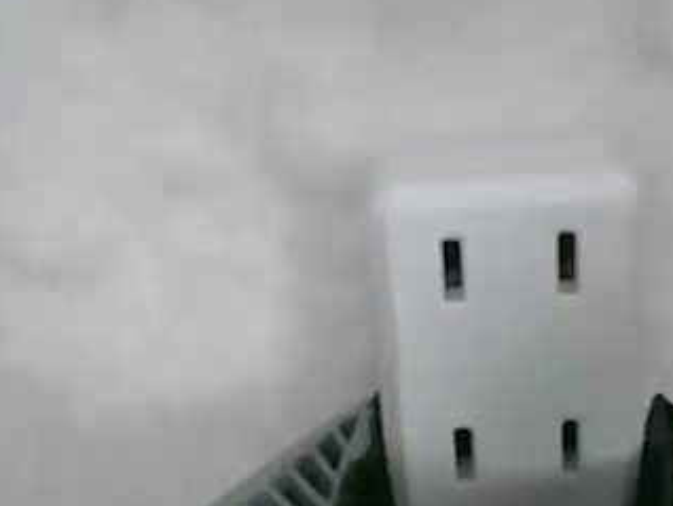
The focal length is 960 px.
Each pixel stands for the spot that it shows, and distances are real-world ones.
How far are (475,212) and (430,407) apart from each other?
2.4 cm

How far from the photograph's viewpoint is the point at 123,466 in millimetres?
121

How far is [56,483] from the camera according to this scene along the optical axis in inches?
4.85

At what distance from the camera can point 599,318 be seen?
10.3 cm

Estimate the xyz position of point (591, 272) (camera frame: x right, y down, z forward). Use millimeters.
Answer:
(27, 2, 100)

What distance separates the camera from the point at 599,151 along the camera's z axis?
0.097 metres

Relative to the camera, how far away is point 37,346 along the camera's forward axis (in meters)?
0.112

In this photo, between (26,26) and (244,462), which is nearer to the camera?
(26,26)

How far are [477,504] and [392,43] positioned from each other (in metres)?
0.055

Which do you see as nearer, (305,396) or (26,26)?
(26,26)

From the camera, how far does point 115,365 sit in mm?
113

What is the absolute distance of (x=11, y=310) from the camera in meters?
0.109

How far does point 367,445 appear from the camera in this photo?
113 millimetres

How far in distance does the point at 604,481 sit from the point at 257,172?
5.4cm

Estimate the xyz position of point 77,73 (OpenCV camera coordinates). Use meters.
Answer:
(-0.024, -0.017, 0.095)
